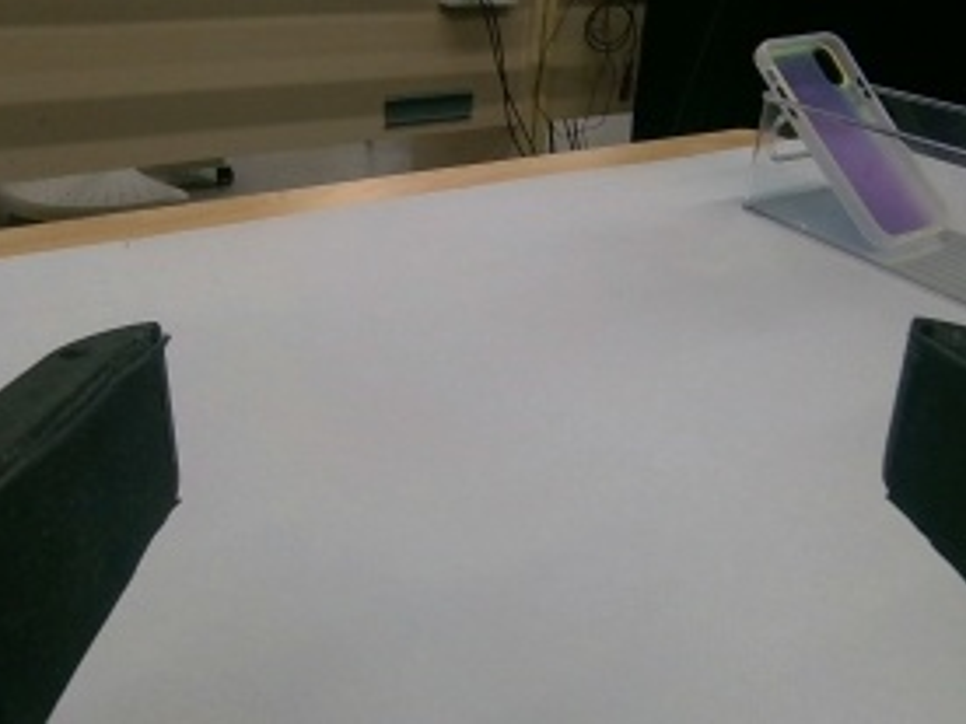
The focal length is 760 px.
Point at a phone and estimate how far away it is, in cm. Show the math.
Position in the image: (831, 106)
Edges: (786, 35), (915, 239)
Size in the image = sqrt((915 - 786)^2 + (239 - 35)^2) = 241 px
Actual size: about 14.9 cm
Depth = focal length * actual size / size in the image = 760 * 14.9 / 241 = 47.0 cm
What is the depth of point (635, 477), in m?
0.253
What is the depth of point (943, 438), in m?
0.084
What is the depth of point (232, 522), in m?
0.227
